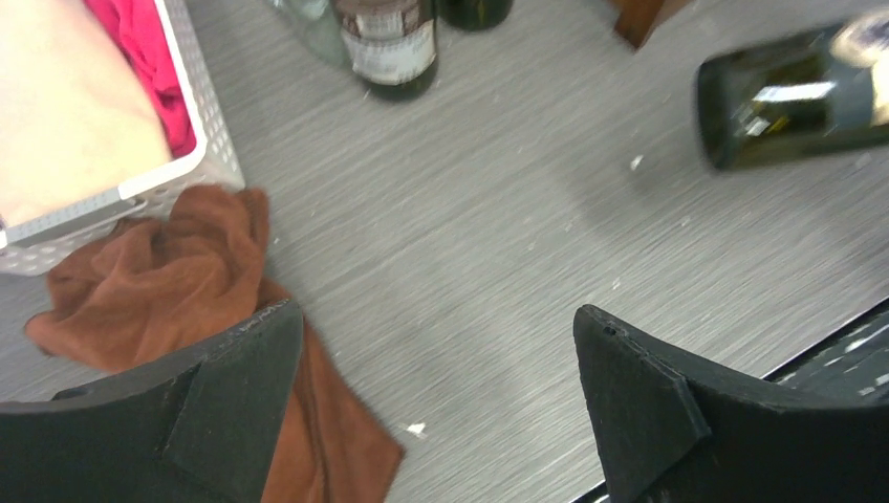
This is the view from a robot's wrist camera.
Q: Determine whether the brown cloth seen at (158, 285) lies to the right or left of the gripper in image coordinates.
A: Left
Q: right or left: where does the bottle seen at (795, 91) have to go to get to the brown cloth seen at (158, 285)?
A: Left
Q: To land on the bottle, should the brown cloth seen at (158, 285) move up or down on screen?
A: Up
